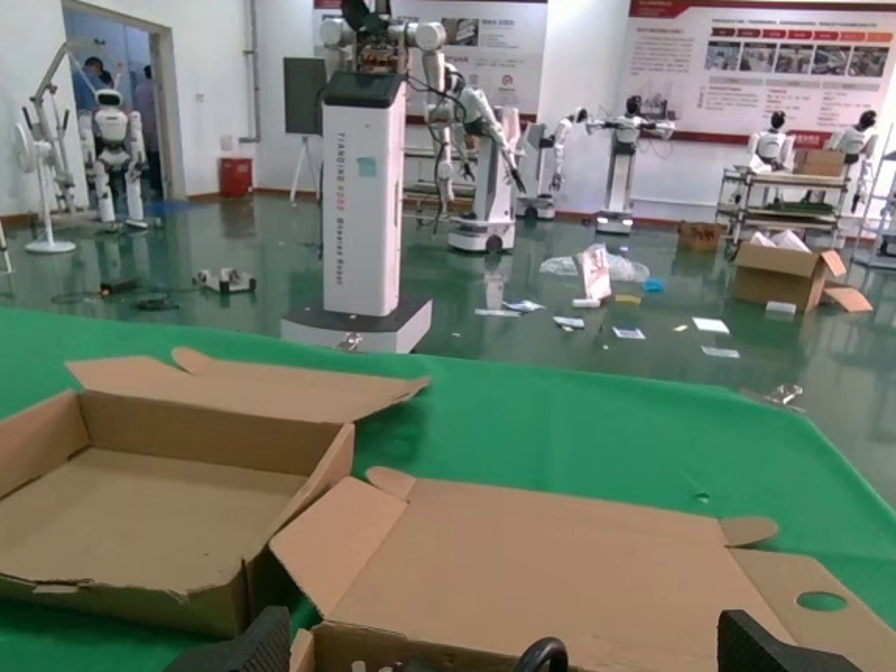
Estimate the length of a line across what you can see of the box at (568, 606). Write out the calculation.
True size: about 30.1 cm
Edge pixels: (303, 590), (888, 627)
Apparent size = sqrt((888 - 303)^2 + (627 - 590)^2) = 586 px
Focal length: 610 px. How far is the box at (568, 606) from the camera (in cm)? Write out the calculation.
Depth = focal length * true size / apparent size = 610 * 30.1 / 586 = 31.3 cm
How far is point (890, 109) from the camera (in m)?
5.973
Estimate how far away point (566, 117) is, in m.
6.791
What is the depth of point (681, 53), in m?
6.307
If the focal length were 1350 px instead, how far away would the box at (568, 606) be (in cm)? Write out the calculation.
Depth = focal length * true size / apparent size = 1350 * 30.1 / 586 = 69.3 cm
